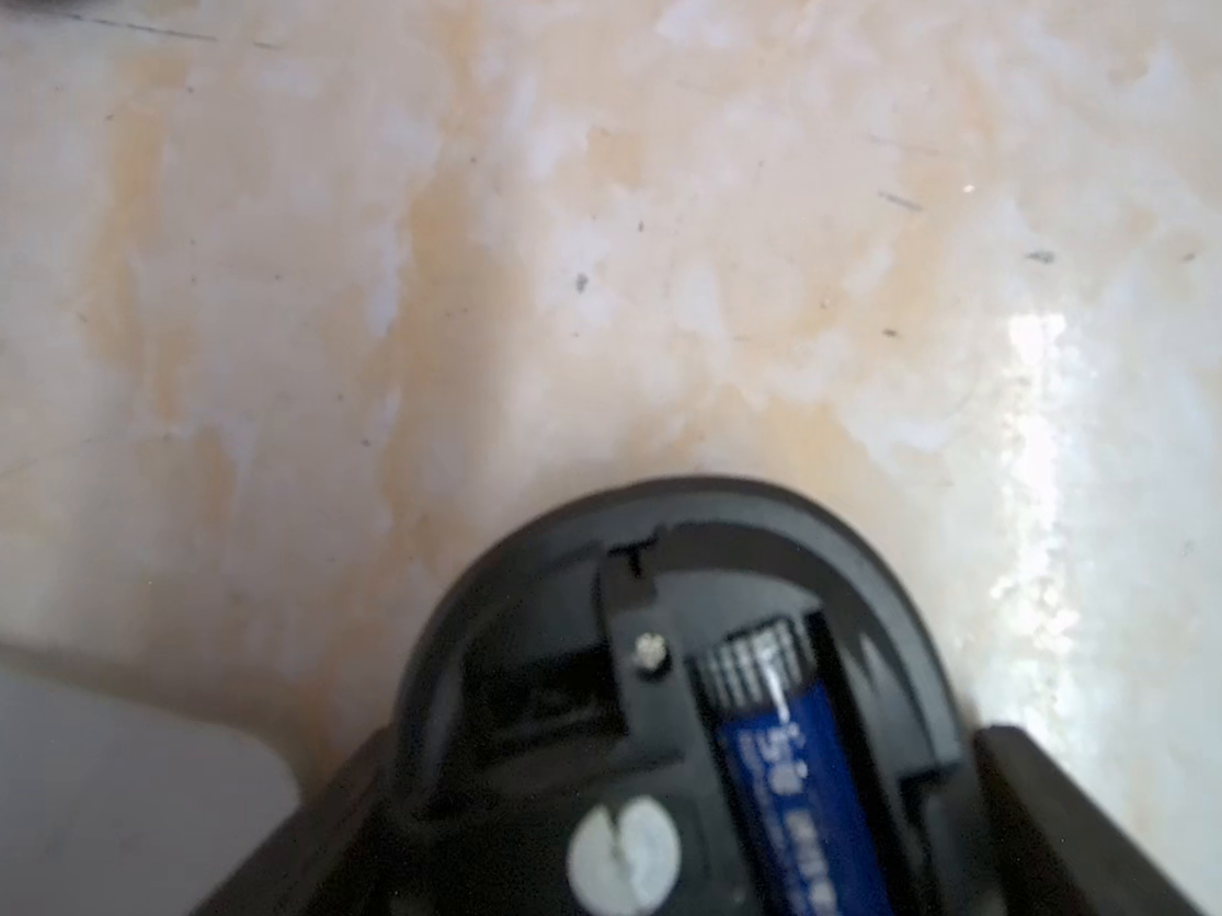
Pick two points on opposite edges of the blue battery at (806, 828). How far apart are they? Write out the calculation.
Physical span ≈ 1.1 cm
Opposite edges: (752, 846), (863, 811)
Span in the image = √((863 − 752)² + (846 − 811)²) = 116 px
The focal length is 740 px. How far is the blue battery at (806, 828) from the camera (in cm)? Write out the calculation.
Distance = focal length × physical span ÷ span in the image = 740 × 1.1 ÷ 116 = 7.0 cm
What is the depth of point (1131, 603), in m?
0.099
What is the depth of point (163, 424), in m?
0.109
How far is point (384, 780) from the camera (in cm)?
7.6
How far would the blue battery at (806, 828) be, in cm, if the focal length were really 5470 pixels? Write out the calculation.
Distance = focal length × physical span ÷ span in the image = 5470 × 1.1 ÷ 116 = 51.9 cm
